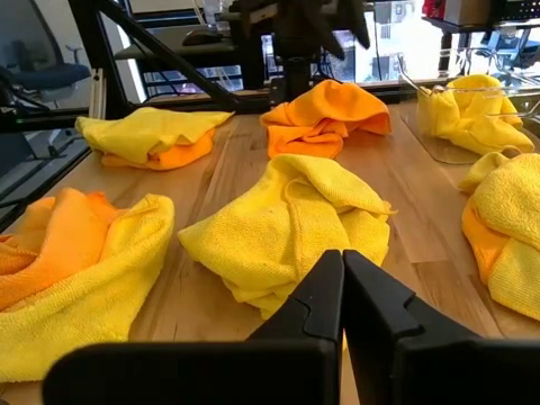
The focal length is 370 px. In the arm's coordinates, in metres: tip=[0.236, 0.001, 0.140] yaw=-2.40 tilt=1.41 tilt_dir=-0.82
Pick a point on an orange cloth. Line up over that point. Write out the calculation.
Orange cloth: pixel (0, 273)
Going straight down, the gripper lands: below the picture
Error right in the picture ≈ -0.236 m
Error up in the picture ≈ 0.112 m
Picture right, in the arm's axes = (cos(yaw), sin(yaw)) = (cos(-2.40), sin(-2.40)) = (-0.737, -0.675)
Picture up, in the arm's axes = (-sin(yaw), cos(yaw)) = (0.675, -0.737)
Move = error right × picture right + error up × picture up = -0.236 × (-0.737, -0.675) + 0.112 × (0.675, -0.737) = (0.250, 0.077) m
New position = tip + move = (0.236, 0.001) + (0.250, 0.077) = (0.486, 0.078) m
Length of the move = √(0.250² + 0.077²) = 0.262 m
Lined up before the move (within 0.02 m)? 0.262 ≥ 0.02, so no
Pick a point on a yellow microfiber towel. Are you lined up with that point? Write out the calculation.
Yellow microfiber towel: pixel (309, 212)
Going straight down, the gripper lands: below the picture
Error right in the picture ≈ -0.016 m
Error up in the picture ≈ 0.180 m
Picture right, in the arm's axes = (cos(yaw), sin(yaw)) = (cos(-2.40), sin(-2.40)) = (-0.737, -0.675)
Picture up, in the arm's axes = (-sin(yaw), cos(yaw)) = (0.675, -0.737)
Move = error right × picture right + error up × picture up = -0.016 × (-0.737, -0.675) + 0.180 × (0.675, -0.737) = (0.133, -0.122) m
New position = tip + move = (0.236, 0.001) + (0.133, -0.122) = (0.369, -0.121) m
Length of the move = √(0.133² + (-0.122)²) = 0.180 m
Lined up (within 0.02 m)? 0.180 ≥ 0.02, so no
